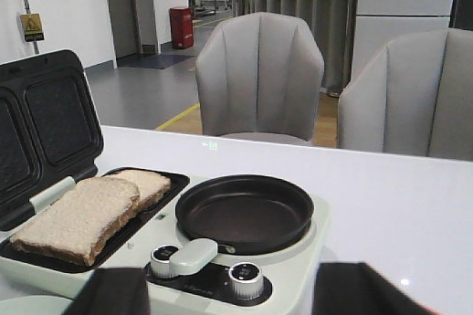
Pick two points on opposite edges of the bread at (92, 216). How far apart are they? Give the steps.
True size ~ 13.1 cm
Edge pixels: (45, 255), (132, 184)
Size in pixels = sqrt((132 - 45)**2 + (255 - 184)**2) = 112 px
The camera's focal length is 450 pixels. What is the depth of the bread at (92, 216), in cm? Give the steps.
Depth = focal length * true size / size in pixels = 450 * 13.1 / 112 = 52.6 cm
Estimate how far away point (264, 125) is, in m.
1.86
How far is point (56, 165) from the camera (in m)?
0.62
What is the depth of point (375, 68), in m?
1.23
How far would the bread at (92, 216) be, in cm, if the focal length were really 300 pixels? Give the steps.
Depth = focal length * true size / size in pixels = 300 * 13.1 / 112 = 35.1 cm
